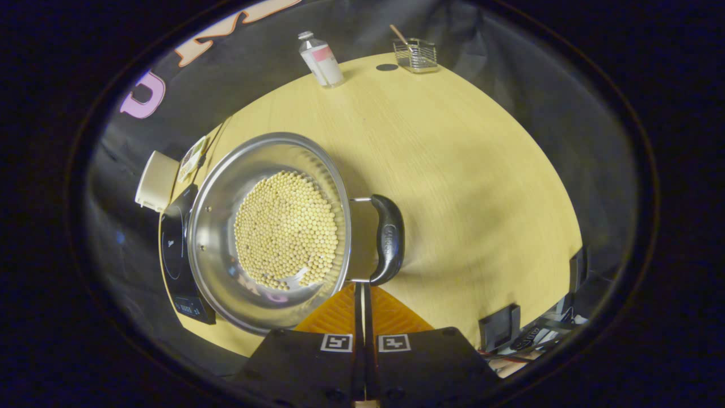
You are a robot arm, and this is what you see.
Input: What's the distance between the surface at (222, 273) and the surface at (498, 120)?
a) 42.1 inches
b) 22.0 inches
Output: b)
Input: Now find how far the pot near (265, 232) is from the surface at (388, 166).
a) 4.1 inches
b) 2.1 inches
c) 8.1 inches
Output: c)
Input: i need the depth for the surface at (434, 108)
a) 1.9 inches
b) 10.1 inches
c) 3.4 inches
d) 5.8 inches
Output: b)
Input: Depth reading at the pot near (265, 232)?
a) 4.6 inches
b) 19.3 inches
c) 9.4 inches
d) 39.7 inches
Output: c)
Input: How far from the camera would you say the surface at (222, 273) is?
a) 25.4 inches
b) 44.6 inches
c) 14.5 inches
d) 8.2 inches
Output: d)
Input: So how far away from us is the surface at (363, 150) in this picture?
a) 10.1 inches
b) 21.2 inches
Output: a)
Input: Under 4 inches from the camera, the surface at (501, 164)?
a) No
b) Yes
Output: a)
